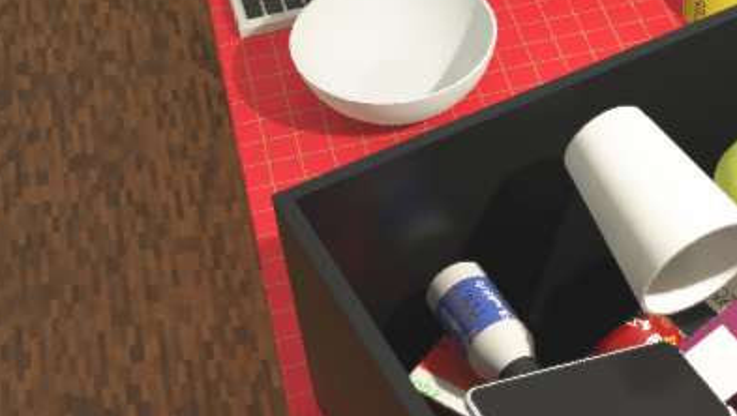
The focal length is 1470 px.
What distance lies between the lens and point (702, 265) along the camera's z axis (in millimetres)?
934

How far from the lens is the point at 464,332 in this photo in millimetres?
968

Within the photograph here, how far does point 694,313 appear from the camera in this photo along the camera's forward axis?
3.283 ft

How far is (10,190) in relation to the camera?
7.621 feet

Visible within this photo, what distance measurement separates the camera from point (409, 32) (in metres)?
1.335

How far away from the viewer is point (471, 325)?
0.964 metres

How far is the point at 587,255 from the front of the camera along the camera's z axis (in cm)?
109.2
